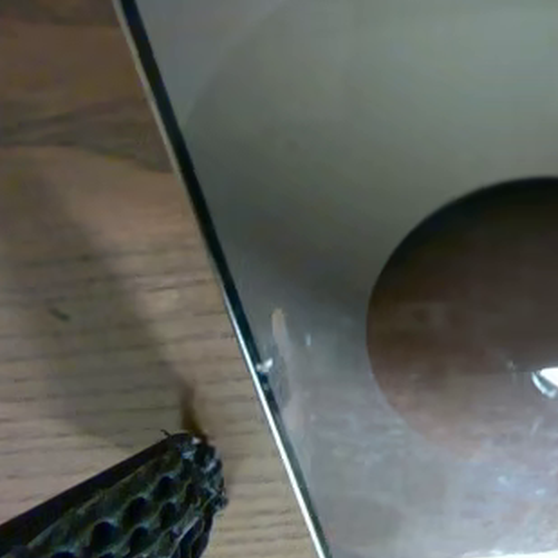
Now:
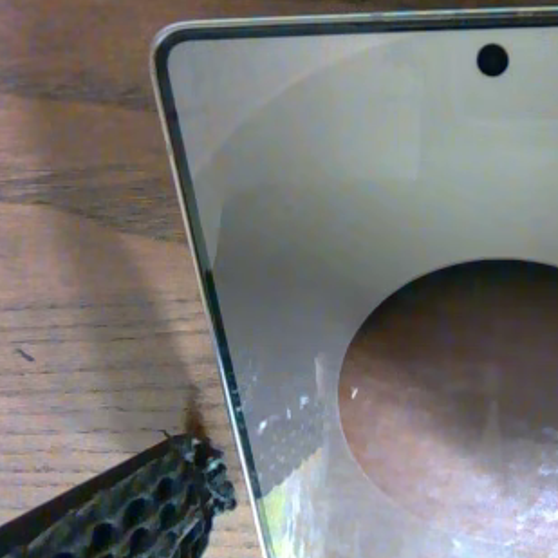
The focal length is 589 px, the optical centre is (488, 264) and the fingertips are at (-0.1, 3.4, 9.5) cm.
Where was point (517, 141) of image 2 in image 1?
[538, 43]
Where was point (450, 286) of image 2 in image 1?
[474, 214]
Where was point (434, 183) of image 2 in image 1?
[450, 100]
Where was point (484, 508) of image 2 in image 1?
[528, 439]
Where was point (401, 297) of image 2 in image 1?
[423, 233]
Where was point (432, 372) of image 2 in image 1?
[462, 308]
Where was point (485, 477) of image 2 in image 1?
[526, 408]
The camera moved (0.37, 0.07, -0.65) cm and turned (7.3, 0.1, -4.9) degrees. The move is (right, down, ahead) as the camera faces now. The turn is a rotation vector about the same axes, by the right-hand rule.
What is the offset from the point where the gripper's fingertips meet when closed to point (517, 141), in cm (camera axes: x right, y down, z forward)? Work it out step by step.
In image 1: (538, 43)
Lens distortion: small
Without the rotation = (538, 43) rotated by (-7.3, -0.1, 4.9) degrees = (550, 130)
Disparity in x = 550 − 517 = 33 px
Pixels from centre = 550 − 488 = 62 px
Depth = (focal length × move right − pixels from centre × move ahead) ÷ disparity = (589 × 0.37 − 62 × (-0.65)) ÷ 33 = (217.93 − (-40.3)) ÷ 33 = 258.23 ÷ 33 = 7.8 cm
Right of the camera = (x − centre x) × depth ÷ focal length = (517 − 488) × 7.8 ÷ 589 = 0.4 cm
Down from the camera = (y − centre y) × depth ÷ focal length = (141 − 264) × 7.8 ÷ 589 = -1.6 cm
From the fingertips = (right, down, depth) − fingertips = (0.4, -1.6, 7.8) − (-0.1, 3.4, 9.5) = (0.5, -5.0, -1.7) cm
Between the fingers? no
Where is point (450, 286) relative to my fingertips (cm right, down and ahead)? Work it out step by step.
In image 1: (474, 214)
Lens distortion: small
Without the rotation = (474, 214) rotated by (-7.3, -0.1, 4.9) degrees = (474, 288)
Disparity in x = 474 − 450 = 24 px
Pixels from centre = 474 − 488 = -14 px
Depth = (focal length × move right − pixels from centre × move ahead) ÷ disparity = (589 × 0.37 − (-14) × (-0.65)) ÷ 24 = (217.93 − 9.1) ÷ 24 = 208.83 ÷ 24 = 8.7 cm
Right of the camera = (x − centre x) × depth ÷ focal length = (450 − 488) × 8.7 ÷ 589 = -0.6 cm
Down from the camera = (y − centre y) × depth ÷ focal length = (286 − 264) × 8.7 ÷ 589 = 0.3 cm
From the fingertips = (right, down, depth) − fingertips = (-0.6, 0.3, 8.7) − (-0.1, 3.4, 9.5) = (-0.5, -3.1, -0.8) cm
Between the fingers? no
